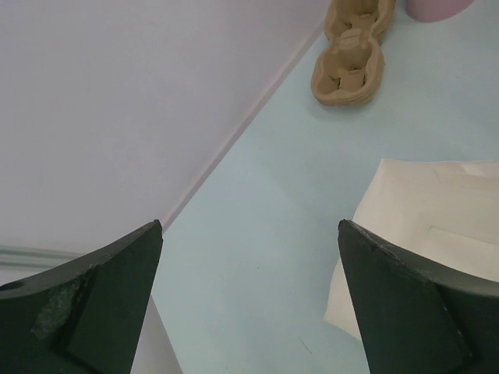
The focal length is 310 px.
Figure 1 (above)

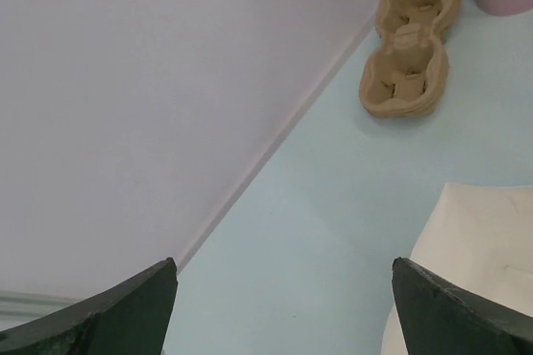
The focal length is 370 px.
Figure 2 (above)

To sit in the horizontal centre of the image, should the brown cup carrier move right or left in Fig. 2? left
